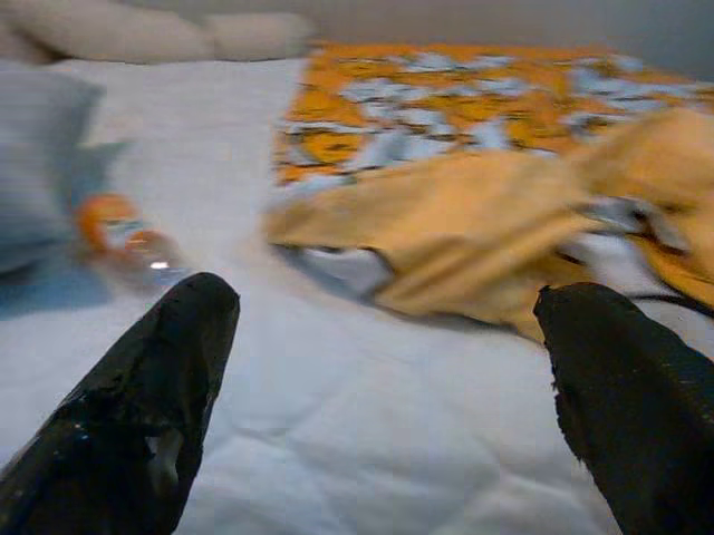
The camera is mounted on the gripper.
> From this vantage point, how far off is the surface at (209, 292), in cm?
around 9.3 cm
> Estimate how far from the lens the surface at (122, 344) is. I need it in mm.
around 69 mm
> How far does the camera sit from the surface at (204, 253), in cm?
around 43.9 cm
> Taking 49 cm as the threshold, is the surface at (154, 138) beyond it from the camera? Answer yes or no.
yes
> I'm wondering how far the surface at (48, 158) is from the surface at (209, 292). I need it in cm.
around 43.9 cm
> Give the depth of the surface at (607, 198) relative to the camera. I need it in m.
around 0.350 m
